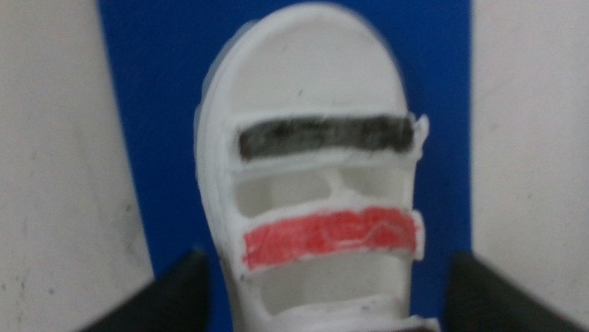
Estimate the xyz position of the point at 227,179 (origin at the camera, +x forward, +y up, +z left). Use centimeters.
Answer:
(10.8, -0.3, 1.6)

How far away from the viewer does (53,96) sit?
0.125m

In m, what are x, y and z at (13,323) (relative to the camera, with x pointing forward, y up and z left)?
(0.136, -0.047, 0.084)

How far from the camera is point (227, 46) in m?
0.128

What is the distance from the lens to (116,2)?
122 millimetres

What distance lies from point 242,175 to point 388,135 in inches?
1.45

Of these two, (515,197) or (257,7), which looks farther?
(515,197)

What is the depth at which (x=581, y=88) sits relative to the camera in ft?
0.489

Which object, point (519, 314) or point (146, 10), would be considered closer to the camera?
point (519, 314)

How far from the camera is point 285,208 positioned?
10.5 centimetres

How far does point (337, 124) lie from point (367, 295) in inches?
1.63

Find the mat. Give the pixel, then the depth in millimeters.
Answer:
(152, 108), 130 millimeters

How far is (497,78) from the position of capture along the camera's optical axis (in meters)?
0.144

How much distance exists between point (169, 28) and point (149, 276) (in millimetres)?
74

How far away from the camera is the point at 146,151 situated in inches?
5.20

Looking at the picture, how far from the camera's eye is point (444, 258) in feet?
0.512

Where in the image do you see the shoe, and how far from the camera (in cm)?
[312, 88], 11.8 cm

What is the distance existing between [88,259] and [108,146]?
35mm

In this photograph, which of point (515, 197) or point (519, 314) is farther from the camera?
point (515, 197)
